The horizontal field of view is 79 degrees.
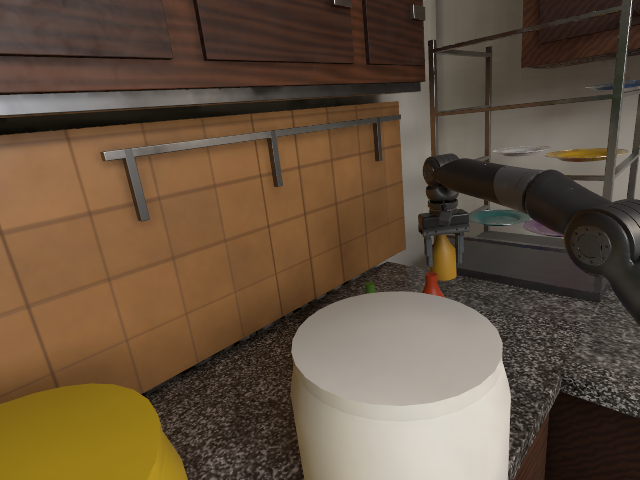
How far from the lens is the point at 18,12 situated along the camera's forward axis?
1.832 feet

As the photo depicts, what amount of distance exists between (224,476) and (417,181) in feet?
5.036

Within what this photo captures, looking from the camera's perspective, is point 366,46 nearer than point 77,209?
No

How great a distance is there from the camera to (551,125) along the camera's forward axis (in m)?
1.634

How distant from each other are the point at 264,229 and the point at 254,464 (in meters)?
0.614

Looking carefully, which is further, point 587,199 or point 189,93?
point 189,93

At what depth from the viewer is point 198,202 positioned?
3.228ft

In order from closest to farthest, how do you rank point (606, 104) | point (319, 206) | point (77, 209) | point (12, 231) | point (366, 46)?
point (12, 231), point (77, 209), point (366, 46), point (319, 206), point (606, 104)

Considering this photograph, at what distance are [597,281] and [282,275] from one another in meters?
0.927

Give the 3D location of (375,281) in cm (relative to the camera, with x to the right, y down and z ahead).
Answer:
(21.0, 15.7, 147.2)

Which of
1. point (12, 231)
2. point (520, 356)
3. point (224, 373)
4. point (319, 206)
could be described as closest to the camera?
point (12, 231)

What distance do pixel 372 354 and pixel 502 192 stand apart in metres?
0.398

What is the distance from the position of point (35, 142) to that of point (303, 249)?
0.752 meters

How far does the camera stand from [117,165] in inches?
33.02

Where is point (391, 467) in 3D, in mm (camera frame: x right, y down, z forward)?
(84, 267, 458)

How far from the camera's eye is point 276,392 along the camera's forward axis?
923mm

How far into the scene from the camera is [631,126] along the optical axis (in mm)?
1457

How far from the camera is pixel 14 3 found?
55.4cm

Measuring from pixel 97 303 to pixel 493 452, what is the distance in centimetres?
79.6

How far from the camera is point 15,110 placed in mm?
597

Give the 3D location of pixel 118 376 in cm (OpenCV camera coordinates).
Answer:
(-46.4, 31.4, 89.7)

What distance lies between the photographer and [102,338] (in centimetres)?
86.2

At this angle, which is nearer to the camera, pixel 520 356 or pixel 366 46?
pixel 520 356
